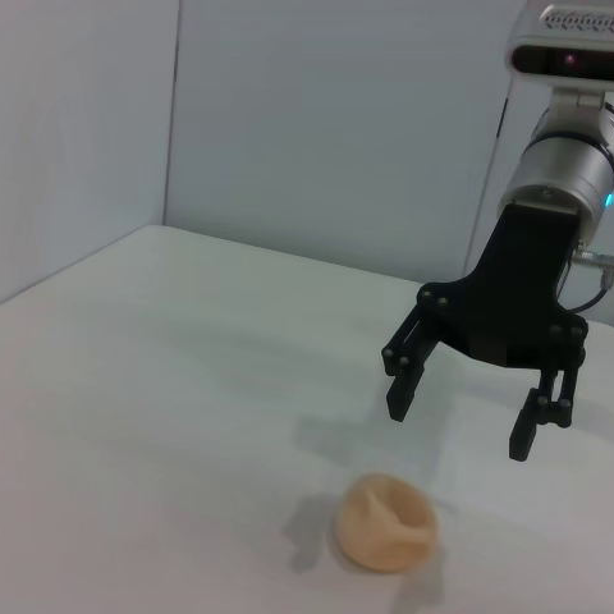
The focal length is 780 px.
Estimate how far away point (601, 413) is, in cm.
70.7
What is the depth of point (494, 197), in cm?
90.7
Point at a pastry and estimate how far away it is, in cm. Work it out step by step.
Position in the image: (388, 522)
Edge pixels: (338, 505), (436, 547)
Apparent size = sqrt((436 - 338)^2 + (547 - 505)^2) = 107 px
Actual size ≈ 6.2 cm
Distance from the camera = focal length * actual size / apparent size = 780 * 6.2 / 107 = 45.2 cm
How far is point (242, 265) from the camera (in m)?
0.91
